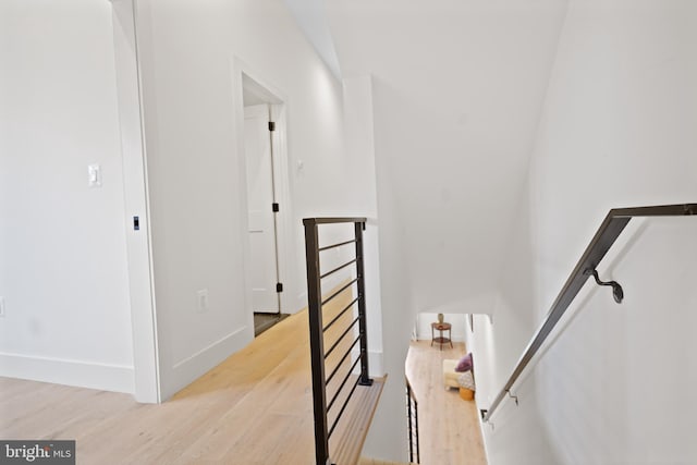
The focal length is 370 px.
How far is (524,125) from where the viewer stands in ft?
7.49

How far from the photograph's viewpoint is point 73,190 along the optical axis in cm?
200

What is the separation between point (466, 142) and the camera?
2.44 meters

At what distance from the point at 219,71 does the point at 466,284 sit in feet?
9.24

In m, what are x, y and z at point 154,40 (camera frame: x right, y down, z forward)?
(-1.01, -1.00, 1.93)

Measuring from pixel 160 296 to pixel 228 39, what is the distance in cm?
185

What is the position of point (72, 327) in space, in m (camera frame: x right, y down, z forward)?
(-1.52, 0.52, 2.04)

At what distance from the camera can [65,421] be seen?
67.4 inches

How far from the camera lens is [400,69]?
2135 millimetres

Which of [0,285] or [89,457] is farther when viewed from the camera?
[0,285]

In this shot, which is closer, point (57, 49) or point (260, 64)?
point (57, 49)

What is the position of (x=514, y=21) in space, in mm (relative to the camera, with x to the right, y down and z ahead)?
(835, -1063, 1869)

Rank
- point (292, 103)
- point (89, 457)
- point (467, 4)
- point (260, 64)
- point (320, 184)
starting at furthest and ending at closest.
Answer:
point (320, 184), point (292, 103), point (260, 64), point (467, 4), point (89, 457)

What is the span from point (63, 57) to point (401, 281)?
8.46ft

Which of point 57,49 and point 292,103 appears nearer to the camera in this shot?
point 57,49

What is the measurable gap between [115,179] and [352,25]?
4.86 ft

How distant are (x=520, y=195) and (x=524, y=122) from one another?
0.61 meters

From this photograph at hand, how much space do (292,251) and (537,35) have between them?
2.51 metres

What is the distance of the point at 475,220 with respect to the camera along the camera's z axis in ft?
9.70

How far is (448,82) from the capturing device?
2.17 metres

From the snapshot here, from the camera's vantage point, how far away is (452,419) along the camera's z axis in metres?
6.14

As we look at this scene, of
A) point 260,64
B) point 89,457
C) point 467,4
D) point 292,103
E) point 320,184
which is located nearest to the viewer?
point 89,457

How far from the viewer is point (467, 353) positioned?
26.3 feet
